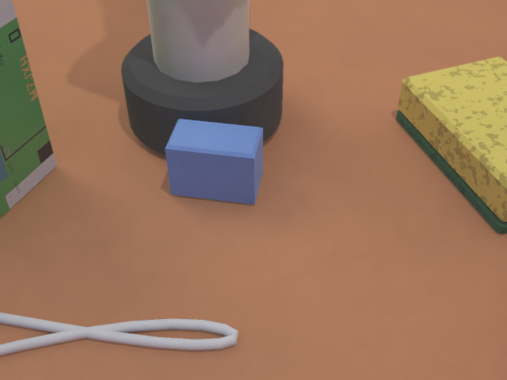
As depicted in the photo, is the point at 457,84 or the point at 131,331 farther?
the point at 457,84

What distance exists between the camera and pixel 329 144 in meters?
0.315

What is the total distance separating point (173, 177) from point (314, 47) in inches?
5.59

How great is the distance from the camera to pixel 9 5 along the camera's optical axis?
24.9cm

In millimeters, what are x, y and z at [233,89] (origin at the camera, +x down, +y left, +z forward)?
(-43, 9, 287)

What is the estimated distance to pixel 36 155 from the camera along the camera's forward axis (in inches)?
11.34

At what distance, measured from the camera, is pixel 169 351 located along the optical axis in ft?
0.758

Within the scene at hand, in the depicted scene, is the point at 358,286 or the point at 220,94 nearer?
the point at 358,286

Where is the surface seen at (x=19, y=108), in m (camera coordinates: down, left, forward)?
(-0.033, 0.095, 0.270)

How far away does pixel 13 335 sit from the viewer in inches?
9.31

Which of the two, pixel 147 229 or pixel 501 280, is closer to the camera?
pixel 501 280

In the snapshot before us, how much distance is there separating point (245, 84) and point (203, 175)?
45mm

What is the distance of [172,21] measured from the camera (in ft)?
0.900

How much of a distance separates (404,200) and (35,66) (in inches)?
8.46

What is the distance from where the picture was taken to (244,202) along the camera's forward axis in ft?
0.929

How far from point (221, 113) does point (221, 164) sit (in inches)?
1.04

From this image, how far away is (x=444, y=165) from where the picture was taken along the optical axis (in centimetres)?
29.5
